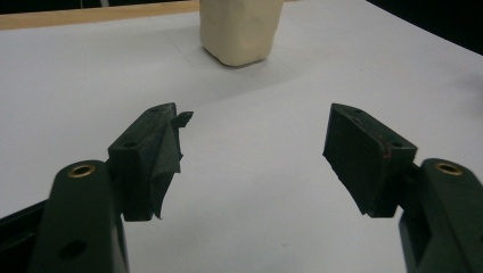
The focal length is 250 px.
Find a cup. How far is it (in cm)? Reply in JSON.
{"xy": [240, 29], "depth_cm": 27.9}
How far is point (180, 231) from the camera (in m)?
0.173
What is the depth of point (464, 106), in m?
0.345
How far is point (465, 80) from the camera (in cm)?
40.0
